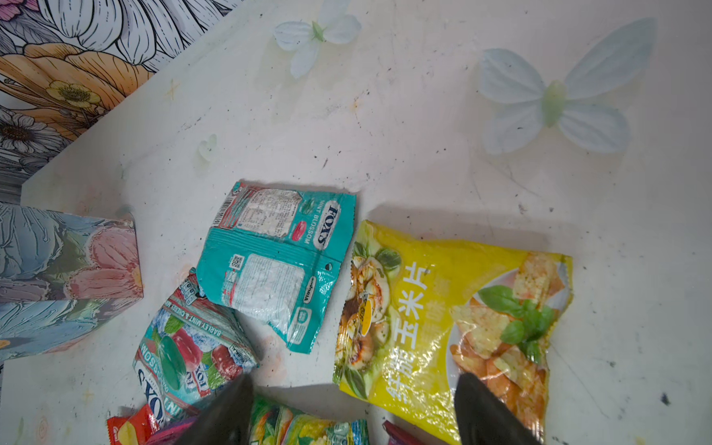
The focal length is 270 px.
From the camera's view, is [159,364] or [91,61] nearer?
[159,364]

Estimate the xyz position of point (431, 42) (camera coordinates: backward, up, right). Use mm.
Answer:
(-241, 147, 66)

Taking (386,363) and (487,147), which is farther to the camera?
(487,147)

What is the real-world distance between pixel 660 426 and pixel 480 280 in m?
0.117

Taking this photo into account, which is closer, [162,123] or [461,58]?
[461,58]

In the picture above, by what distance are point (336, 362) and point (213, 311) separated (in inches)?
5.47

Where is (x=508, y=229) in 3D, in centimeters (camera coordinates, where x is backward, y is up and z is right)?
(-19.3, -0.5, 10.9)

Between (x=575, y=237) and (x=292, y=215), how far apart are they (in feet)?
0.696

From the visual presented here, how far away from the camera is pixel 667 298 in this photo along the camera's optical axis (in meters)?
0.154

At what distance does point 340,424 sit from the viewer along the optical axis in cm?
19.6

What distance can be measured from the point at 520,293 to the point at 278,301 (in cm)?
17.1

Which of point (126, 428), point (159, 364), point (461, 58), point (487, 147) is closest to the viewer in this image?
point (487, 147)

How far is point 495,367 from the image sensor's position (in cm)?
15.8

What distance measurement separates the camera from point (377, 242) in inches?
7.95

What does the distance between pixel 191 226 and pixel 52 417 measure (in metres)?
0.388

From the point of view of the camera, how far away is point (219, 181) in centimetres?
32.8

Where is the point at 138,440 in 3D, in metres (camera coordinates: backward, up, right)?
(-0.283, -0.219, -0.234)

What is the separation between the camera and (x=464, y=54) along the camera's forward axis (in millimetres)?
227

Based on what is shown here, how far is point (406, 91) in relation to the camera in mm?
243

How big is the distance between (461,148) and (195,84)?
14.59 inches

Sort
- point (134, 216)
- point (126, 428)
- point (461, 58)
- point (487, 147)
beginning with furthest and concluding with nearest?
point (134, 216)
point (126, 428)
point (461, 58)
point (487, 147)

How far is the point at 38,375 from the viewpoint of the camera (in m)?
0.445

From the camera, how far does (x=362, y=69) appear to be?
26.6cm
